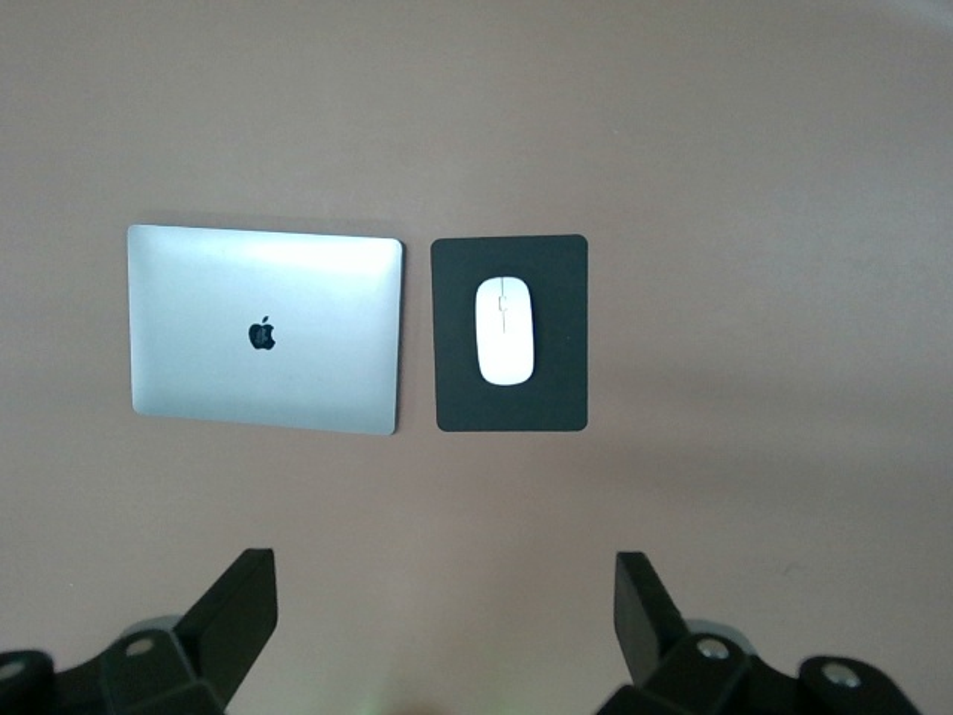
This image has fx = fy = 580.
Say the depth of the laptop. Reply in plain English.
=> I'd estimate 62.7 centimeters.
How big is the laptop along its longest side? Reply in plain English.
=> It's 30.6 centimeters long.
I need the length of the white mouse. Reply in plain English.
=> Roughly 11.1 centimeters.
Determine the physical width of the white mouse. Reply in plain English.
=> 5.7 centimeters wide.
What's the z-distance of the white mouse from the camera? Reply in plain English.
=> Roughly 59.3 centimeters.
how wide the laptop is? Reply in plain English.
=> Just about 21.0 centimeters.
